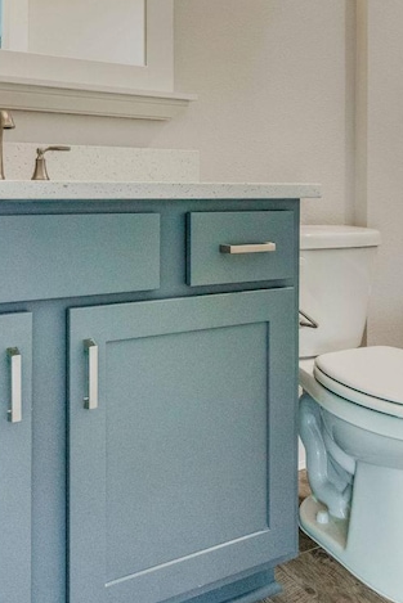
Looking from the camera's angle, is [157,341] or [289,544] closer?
[157,341]

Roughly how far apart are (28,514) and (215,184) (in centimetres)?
62

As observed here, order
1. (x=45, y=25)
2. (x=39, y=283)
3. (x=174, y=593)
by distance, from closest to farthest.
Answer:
(x=39, y=283)
(x=174, y=593)
(x=45, y=25)

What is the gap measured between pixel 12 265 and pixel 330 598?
3.33 ft

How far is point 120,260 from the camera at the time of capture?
1117 millimetres

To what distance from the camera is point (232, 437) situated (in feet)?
4.19

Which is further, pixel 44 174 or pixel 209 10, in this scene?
pixel 209 10

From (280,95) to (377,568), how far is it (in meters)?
1.29

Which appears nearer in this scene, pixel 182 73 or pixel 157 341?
pixel 157 341

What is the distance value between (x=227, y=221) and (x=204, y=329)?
204 millimetres

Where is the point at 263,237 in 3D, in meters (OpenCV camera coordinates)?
(0.12, -0.13, 1.26)

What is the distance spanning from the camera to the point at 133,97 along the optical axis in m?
1.63

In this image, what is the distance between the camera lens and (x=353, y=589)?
5.05ft

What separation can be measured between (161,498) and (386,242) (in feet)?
4.20

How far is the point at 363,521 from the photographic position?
1538 mm

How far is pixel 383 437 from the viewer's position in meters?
1.37

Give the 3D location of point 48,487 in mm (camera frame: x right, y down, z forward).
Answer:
(-245, 292, 1125)

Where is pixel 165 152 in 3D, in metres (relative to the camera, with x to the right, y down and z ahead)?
(-0.10, -0.40, 1.71)

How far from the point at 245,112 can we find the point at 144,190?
90cm

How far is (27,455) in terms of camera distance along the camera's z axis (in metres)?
1.08

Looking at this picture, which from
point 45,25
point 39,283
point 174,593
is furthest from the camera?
point 45,25

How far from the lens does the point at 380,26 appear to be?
202 centimetres

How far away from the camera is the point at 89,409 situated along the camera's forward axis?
1.12 metres
